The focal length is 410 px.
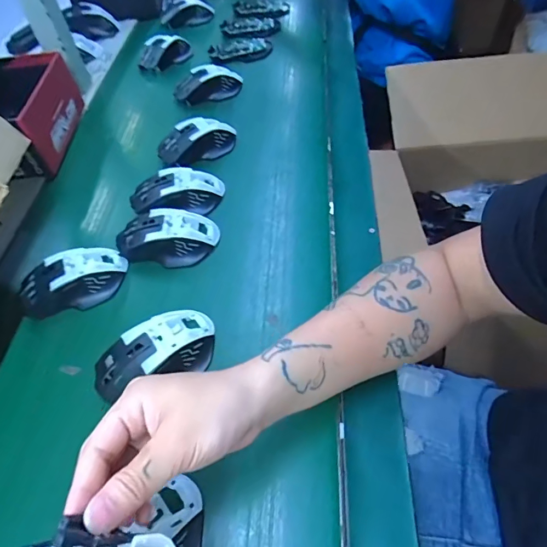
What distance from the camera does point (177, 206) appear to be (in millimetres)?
494

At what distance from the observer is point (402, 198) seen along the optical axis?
2.802 ft

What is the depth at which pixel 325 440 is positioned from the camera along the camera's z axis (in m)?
0.354

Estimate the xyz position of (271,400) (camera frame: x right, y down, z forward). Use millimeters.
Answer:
(-1, 84, 274)

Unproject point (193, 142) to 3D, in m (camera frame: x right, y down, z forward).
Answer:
(-0.107, -0.174, 0.549)

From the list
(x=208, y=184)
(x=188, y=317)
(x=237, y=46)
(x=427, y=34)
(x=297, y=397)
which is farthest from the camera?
(x=427, y=34)

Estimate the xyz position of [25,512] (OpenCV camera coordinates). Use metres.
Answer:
(-0.230, 0.222, 0.382)

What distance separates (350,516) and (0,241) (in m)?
0.514

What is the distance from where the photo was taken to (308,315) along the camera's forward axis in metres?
0.413

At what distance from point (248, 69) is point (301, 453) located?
62.5cm

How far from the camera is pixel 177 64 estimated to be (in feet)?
2.457

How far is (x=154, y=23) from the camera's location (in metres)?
0.847

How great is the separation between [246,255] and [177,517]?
0.266 metres

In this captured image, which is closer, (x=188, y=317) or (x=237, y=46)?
(x=188, y=317)

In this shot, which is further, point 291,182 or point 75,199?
point 75,199

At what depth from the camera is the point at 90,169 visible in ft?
2.272

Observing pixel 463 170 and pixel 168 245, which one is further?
pixel 463 170

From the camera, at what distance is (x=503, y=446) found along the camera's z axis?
0.447 metres

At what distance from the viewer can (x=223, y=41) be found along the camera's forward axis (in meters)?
0.793

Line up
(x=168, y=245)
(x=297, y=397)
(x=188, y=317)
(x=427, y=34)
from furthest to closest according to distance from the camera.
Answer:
(x=427, y=34) → (x=168, y=245) → (x=188, y=317) → (x=297, y=397)

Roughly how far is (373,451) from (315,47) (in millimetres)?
733

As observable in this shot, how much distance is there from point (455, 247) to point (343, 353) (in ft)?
0.450

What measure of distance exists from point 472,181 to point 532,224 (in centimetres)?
62.2
